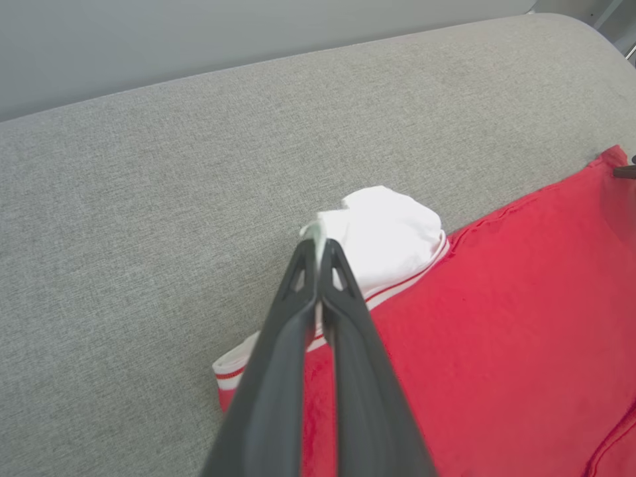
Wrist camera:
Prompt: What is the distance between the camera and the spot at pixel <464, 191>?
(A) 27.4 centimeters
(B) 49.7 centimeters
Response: A

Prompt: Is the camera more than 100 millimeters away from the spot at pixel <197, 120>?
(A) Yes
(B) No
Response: A

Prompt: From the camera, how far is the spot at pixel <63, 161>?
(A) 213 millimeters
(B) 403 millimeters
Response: A

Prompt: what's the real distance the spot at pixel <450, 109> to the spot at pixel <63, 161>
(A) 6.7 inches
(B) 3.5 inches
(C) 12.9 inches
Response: C

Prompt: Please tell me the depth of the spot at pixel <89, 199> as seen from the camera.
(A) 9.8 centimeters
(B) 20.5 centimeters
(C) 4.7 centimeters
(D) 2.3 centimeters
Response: B

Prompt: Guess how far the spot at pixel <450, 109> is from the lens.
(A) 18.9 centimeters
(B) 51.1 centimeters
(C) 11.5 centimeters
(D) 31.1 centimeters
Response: D

